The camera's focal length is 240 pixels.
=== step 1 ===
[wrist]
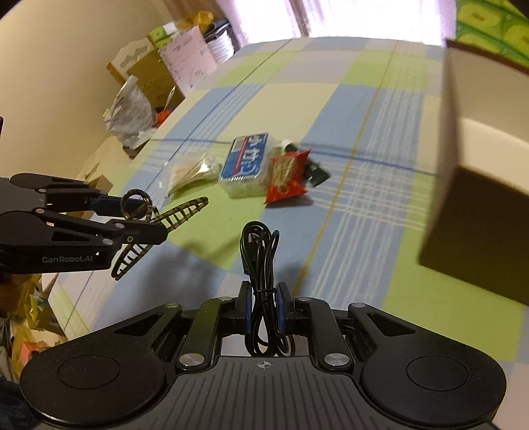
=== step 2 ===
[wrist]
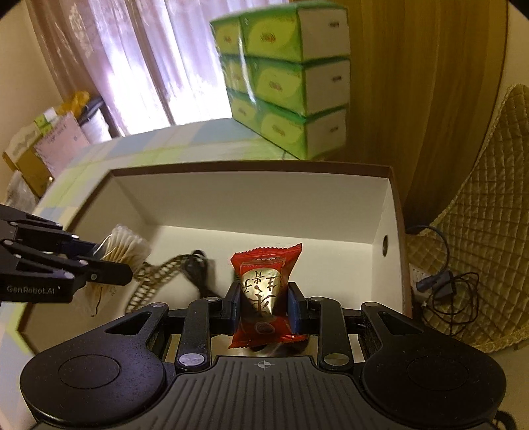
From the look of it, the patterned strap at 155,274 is 30 cm from the camera.
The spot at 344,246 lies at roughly 28 cm from the camera.
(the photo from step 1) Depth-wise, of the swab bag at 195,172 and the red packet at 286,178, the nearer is the red packet.
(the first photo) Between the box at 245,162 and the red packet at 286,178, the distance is 6 cm.
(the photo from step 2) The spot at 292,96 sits 31 cm from the camera.
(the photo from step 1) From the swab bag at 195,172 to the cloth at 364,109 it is 25 cm.
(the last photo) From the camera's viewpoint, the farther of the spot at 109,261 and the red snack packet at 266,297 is the spot at 109,261.
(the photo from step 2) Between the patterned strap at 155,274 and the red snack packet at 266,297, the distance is 23 cm.
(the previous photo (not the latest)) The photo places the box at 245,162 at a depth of 27 cm.
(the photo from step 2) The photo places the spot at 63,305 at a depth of 22 cm.
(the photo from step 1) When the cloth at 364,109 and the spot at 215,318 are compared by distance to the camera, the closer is the spot at 215,318.
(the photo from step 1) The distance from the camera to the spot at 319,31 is 104 cm.
